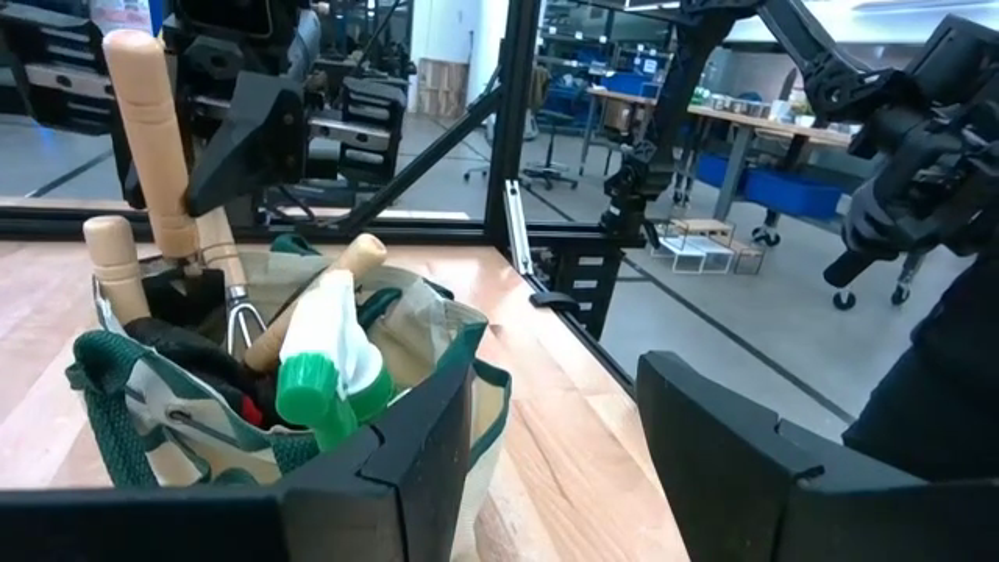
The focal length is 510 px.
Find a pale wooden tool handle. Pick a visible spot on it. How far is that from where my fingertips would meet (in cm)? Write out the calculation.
Where the fingertips would meet: at (550, 373), depth ≈ 11.0 cm
Pale wooden tool handle: at (110, 239), depth ≈ 22.3 cm
Ahead = object depth - fingertip depth = 22.3 - 11.0 = 11.3 cm
Right of the fingertips ≈ -18.6 cm
Down from the fingertips ≈ -3.9 cm
Straight-line distance = sqrt(ahead^2 + right^2 + down^2) = sqrt(11.3^2 + (-18.6)^2 + (-3.9)^2) = 22.1 cm
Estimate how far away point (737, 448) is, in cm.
6.8
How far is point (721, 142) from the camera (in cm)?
459.4
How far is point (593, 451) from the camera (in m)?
0.385
